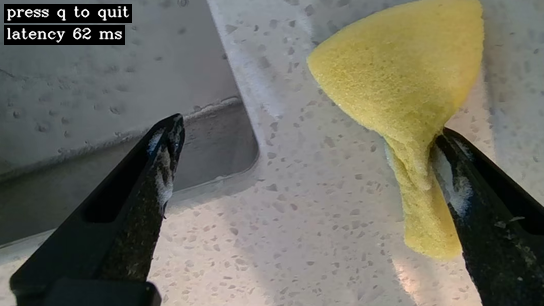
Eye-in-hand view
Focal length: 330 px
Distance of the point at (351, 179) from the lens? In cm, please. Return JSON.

{"answer_cm": 15.6}

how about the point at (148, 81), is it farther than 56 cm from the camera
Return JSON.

{"answer": false}

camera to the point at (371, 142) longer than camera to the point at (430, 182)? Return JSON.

{"answer": true}

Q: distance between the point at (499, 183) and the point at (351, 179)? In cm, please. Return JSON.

{"answer_cm": 7.1}

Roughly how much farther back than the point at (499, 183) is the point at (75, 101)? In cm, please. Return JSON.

{"answer_cm": 26.6}

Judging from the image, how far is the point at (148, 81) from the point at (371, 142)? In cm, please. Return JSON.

{"answer_cm": 27.6}

